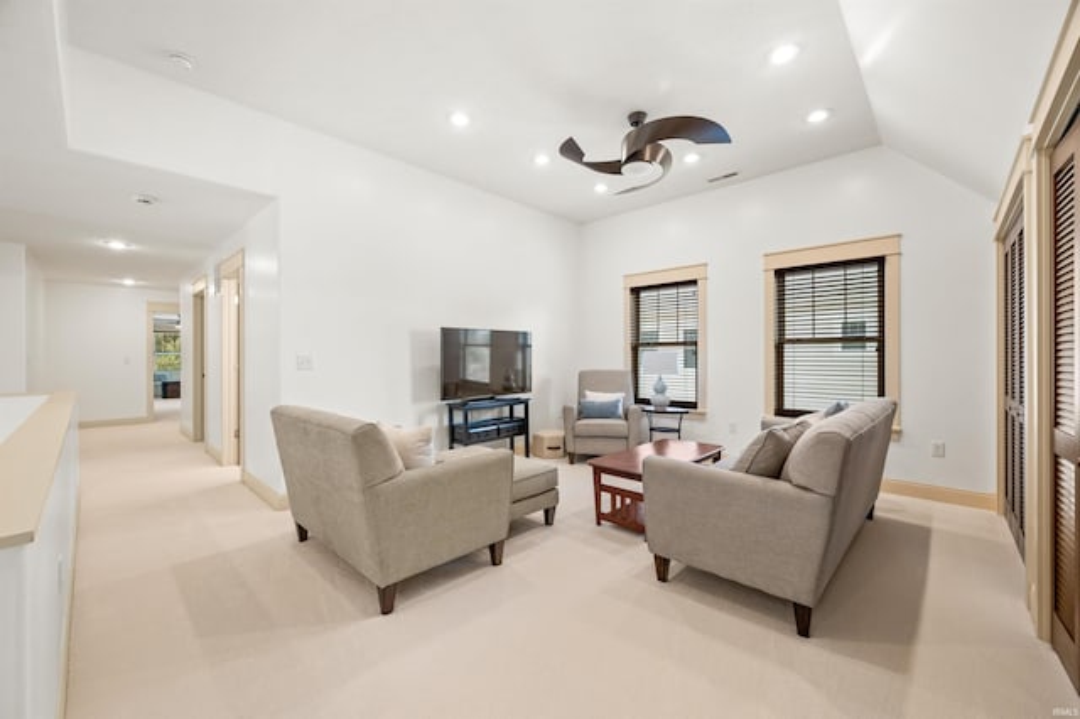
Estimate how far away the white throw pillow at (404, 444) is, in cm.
248.0
